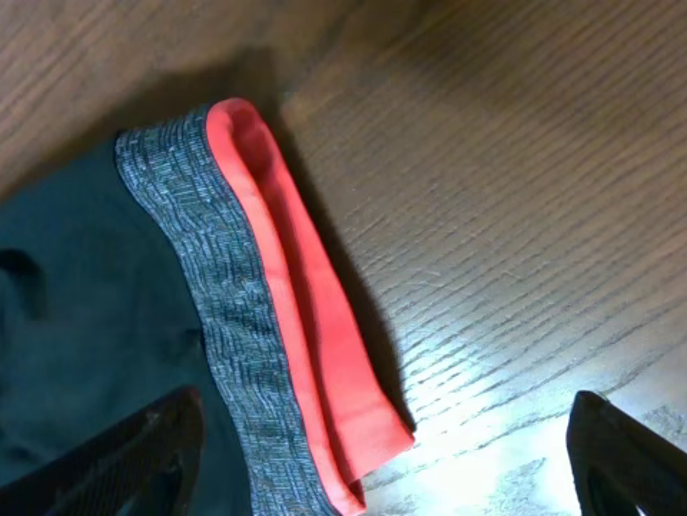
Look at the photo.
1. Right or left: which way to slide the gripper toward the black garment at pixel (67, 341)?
Left
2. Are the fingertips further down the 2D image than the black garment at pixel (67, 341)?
Yes
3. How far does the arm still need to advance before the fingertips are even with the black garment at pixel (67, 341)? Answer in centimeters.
About 11.7 cm
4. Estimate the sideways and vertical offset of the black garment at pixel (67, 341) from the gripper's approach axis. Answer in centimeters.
15.8 cm left, 6.2 cm down
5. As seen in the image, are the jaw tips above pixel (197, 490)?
Yes
